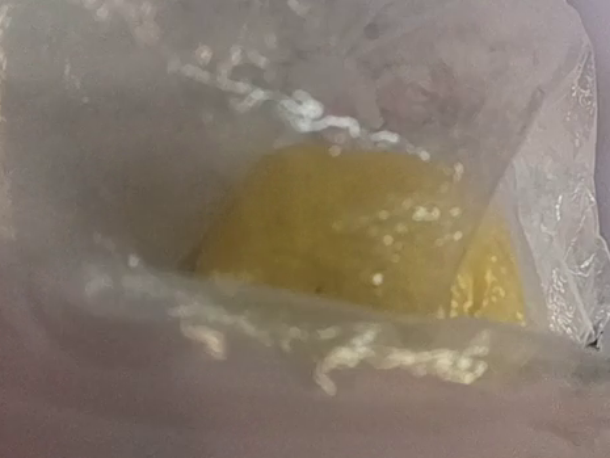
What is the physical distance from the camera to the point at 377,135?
0.534ft

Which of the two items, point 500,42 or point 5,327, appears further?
point 500,42

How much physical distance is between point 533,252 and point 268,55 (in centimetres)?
26.2

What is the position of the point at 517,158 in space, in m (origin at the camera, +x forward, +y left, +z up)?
(0.280, -0.147, 0.049)

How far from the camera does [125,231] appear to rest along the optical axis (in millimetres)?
96

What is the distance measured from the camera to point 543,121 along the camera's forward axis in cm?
34.2

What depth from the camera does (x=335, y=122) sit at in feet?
0.479

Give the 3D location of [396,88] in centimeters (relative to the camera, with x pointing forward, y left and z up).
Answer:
(17.4, -3.7, 5.8)

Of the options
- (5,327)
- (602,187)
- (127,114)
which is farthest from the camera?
(602,187)

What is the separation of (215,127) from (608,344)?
738 millimetres

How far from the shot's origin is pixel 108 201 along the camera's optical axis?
0.304ft

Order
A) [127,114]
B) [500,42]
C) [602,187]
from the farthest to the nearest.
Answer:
[602,187] > [500,42] > [127,114]

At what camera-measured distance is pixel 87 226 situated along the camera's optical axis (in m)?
0.089

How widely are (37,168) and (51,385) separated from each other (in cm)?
4.4

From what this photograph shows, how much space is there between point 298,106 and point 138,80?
0.053 metres

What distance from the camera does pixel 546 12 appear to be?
0.400m

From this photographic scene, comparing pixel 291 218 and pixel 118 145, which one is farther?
pixel 291 218

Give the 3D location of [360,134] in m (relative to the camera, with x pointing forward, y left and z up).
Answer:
(0.156, -0.020, 0.034)

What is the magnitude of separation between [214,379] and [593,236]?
59.7 centimetres

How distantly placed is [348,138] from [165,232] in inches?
2.95

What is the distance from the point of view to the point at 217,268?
0.363 feet

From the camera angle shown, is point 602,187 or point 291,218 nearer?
point 291,218

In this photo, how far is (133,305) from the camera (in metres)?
0.095
